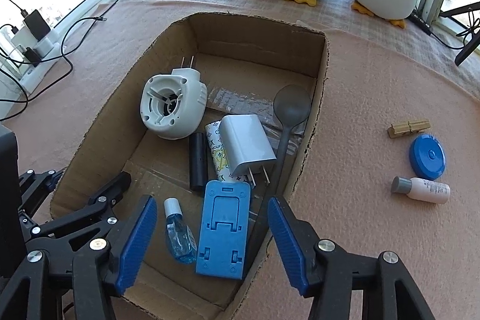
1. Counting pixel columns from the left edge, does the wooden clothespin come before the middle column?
no
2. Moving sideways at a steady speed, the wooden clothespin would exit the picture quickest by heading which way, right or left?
right
